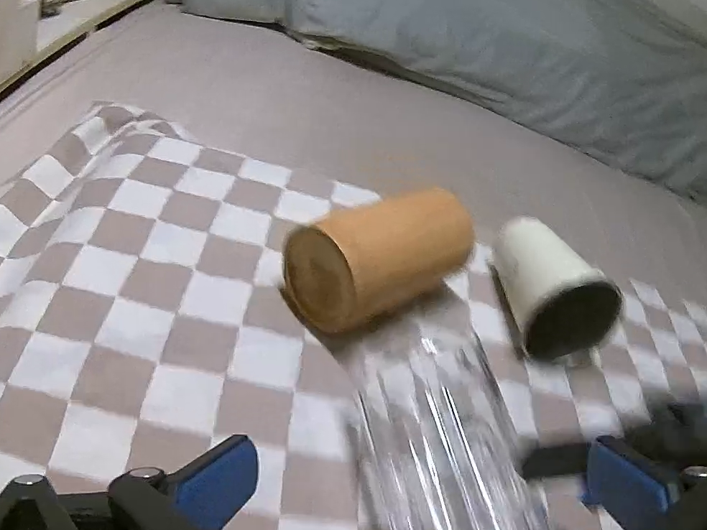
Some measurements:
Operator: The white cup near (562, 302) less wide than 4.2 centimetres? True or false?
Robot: false
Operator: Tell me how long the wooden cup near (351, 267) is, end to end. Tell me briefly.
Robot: 13.6 centimetres, roughly.
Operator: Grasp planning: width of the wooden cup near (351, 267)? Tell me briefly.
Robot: My estimate is 7.0 centimetres.
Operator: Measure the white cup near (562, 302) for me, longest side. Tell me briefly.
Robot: Roughly 11.4 centimetres.
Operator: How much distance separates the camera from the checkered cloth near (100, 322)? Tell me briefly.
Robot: I'd estimate 26.8 centimetres.
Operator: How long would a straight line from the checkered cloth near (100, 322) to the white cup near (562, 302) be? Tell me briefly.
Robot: Just about 31.7 centimetres.
